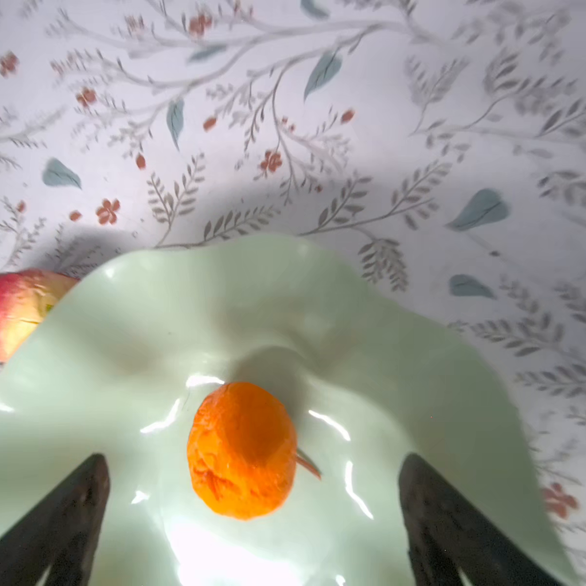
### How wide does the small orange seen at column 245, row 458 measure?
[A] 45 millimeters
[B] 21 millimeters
[A] 45 millimeters

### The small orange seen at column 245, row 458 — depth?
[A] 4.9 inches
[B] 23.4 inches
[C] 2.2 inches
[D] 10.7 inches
[A] 4.9 inches

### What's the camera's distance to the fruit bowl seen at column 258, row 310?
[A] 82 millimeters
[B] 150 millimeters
[B] 150 millimeters

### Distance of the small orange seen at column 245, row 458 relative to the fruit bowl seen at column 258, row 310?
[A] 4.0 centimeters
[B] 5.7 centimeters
[B] 5.7 centimeters

